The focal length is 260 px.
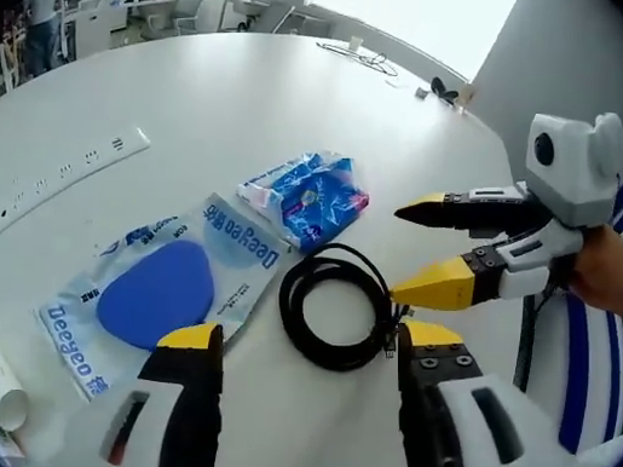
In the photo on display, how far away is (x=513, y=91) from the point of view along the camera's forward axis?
3.922ft

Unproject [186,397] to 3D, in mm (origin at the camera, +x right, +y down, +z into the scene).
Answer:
(-38, 52, 60)

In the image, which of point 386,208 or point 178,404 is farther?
point 386,208

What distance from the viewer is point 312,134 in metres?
0.392

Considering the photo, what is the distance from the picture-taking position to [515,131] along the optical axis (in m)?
1.358

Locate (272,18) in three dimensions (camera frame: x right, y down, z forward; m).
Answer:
(-0.202, -1.104, 0.961)

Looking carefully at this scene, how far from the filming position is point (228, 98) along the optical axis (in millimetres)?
389

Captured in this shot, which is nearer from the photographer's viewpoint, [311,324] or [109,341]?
[109,341]

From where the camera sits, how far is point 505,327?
0.271 m

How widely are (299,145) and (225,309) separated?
26.2 cm

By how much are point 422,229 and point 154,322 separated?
0.335 metres

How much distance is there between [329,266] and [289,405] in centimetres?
13.3

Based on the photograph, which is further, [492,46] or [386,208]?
[492,46]

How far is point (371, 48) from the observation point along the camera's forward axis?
67.61 inches

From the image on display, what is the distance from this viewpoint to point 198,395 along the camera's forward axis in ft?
0.211

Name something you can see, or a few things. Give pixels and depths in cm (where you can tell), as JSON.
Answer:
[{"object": "white power strip", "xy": [62, 174]}, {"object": "blue tissue pack", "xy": [310, 200], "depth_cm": 26.8}, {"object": "coiled black cable", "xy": [336, 311]}]

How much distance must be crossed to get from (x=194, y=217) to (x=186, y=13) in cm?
287.6

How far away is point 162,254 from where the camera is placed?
18.9 cm
